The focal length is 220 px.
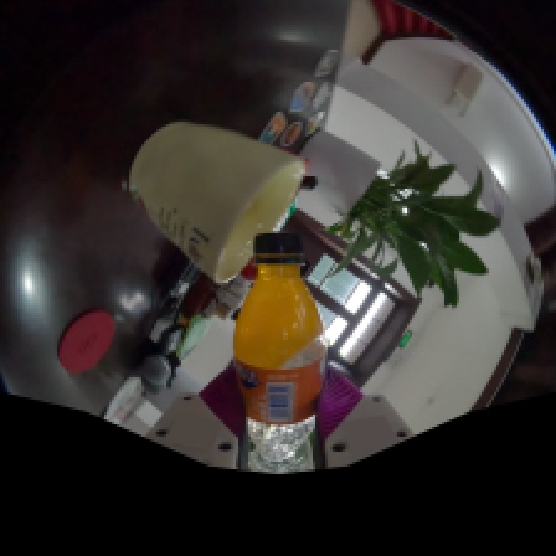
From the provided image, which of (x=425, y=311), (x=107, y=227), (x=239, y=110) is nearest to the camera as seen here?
(x=107, y=227)

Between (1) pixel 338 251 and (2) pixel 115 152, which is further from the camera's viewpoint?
(1) pixel 338 251

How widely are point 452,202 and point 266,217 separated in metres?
0.406

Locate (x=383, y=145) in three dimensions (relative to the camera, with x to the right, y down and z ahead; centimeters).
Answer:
(106.7, -135.0, 172.3)

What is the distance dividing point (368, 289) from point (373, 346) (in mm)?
1046

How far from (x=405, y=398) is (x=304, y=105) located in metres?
3.573

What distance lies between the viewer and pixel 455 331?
7.633 ft

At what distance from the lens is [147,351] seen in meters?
0.318

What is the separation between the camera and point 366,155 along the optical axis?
1.258 feet

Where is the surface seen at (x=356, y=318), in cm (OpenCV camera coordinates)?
(132.7, 72.9, 354.6)

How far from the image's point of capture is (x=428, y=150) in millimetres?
1488

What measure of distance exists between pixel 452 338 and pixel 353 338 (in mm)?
1789

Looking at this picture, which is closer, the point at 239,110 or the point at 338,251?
the point at 239,110

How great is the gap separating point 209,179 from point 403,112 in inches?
47.82

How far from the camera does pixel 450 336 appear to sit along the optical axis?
7.809 ft

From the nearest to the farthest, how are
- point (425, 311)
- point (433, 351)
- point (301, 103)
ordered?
point (301, 103), point (433, 351), point (425, 311)

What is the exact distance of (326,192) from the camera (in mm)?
424

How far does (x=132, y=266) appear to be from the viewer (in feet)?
0.569

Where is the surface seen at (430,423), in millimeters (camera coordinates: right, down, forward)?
(1979, 1916, 1736)

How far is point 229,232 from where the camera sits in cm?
9.1

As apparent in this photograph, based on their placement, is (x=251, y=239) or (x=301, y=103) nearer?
(x=251, y=239)

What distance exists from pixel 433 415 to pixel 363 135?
3.487 m

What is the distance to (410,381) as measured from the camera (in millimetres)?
2612
